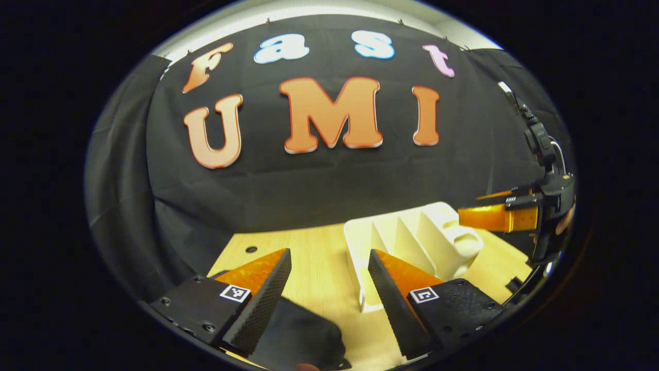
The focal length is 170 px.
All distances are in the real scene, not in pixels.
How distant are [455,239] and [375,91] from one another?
0.625 metres

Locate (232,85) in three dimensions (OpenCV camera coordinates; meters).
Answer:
(-0.373, -0.458, 0.432)

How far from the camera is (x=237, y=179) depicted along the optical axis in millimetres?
591

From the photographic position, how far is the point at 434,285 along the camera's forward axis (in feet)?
0.216

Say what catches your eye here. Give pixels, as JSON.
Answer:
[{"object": "schoolbag", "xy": [296, 335]}]

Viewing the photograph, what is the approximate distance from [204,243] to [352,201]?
0.844 m

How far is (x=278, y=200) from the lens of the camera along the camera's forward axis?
2.161ft

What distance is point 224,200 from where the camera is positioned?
617mm

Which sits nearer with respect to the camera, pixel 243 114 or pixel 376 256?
pixel 376 256

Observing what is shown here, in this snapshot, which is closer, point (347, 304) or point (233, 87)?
point (347, 304)

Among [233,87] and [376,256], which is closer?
[376,256]

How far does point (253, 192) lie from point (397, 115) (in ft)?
2.266

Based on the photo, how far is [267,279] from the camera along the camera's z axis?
0.290ft

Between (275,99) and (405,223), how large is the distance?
2.033ft

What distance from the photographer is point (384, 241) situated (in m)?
0.363

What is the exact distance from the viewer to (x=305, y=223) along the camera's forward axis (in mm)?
728

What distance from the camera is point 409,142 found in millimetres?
616

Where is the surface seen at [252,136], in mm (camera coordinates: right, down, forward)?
(-280, -219, 526)
